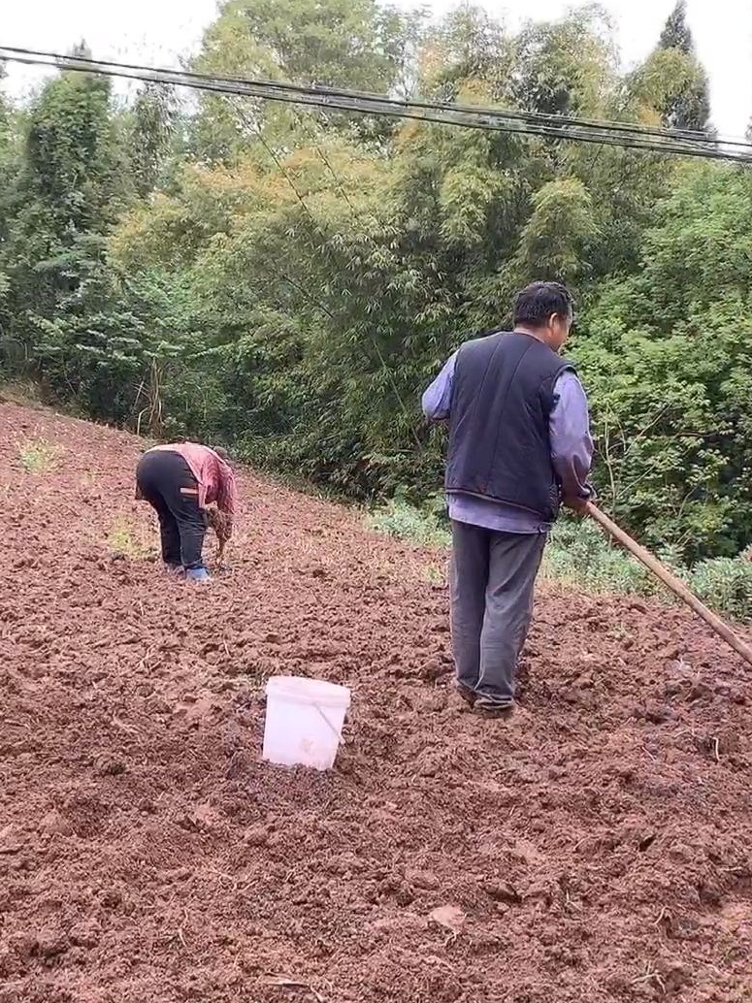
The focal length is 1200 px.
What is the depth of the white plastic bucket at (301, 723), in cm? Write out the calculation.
Edges: (307, 677), (307, 767)
Physical size ≈ 25.9 cm
Size in pixels = 767 - 677 = 90 px
Distance = focal length * physical size / size in pixels = 1200 * 25.9 / 90 = 345.3 cm
